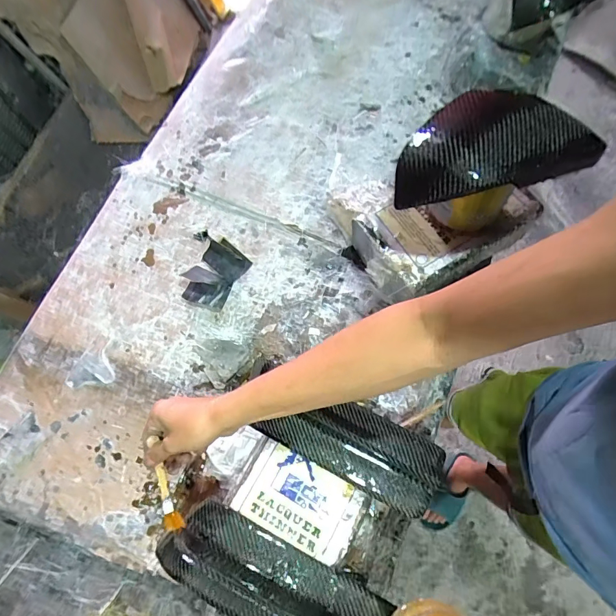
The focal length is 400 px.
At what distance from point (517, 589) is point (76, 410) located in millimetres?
1308

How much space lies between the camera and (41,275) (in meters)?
1.291

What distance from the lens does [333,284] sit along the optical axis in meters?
0.688

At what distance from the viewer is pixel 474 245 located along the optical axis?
570 mm

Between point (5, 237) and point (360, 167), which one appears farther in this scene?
point (5, 237)

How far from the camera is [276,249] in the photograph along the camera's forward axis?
0.702 metres

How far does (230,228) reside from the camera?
28.12 inches

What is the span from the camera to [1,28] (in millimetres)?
1098

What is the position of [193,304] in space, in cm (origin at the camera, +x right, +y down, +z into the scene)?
(-19.2, -0.7, 66.7)

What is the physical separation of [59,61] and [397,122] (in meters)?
1.122

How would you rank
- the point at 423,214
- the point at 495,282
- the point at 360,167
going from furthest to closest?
the point at 360,167
the point at 423,214
the point at 495,282

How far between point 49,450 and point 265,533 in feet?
1.197

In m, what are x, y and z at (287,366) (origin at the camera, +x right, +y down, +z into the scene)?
(-0.020, 0.060, 0.405)

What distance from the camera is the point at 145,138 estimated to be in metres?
1.506

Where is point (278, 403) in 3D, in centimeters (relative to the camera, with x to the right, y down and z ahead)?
(-3.0, 9.6, 40.1)

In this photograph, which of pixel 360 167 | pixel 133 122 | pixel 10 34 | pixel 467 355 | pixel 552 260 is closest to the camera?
pixel 552 260

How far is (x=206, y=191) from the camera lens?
0.724 metres

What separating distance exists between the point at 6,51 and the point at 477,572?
2052mm

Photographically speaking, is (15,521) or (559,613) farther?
(559,613)

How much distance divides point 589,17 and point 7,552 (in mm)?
2071

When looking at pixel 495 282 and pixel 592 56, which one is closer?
pixel 495 282

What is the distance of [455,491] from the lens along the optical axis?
116.4 centimetres

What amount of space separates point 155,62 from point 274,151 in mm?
1106
